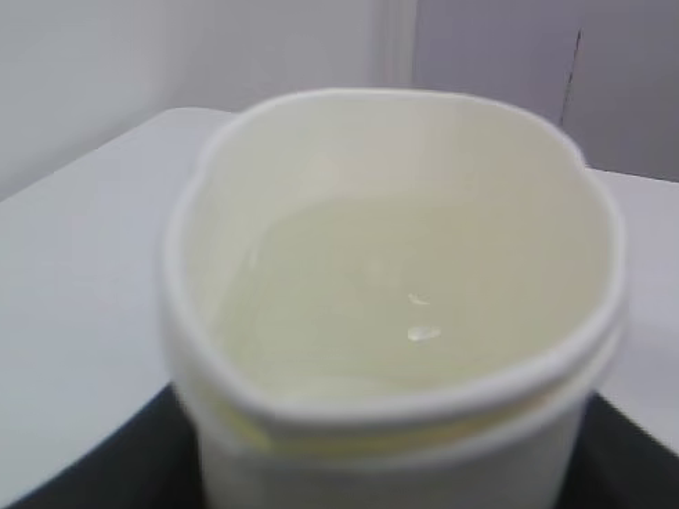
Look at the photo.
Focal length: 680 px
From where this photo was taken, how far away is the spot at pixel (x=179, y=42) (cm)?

63.8

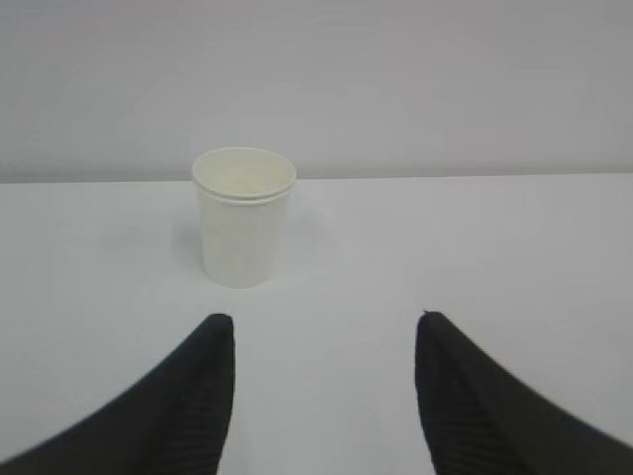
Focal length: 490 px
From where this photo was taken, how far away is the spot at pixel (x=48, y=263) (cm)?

35.8

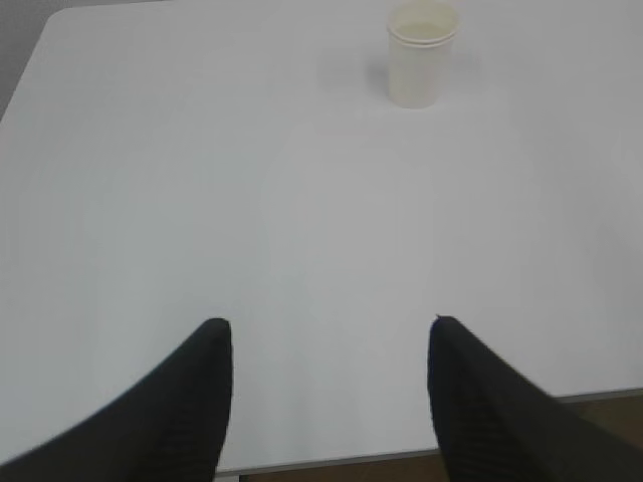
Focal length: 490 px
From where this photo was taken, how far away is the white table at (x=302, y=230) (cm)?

37.5

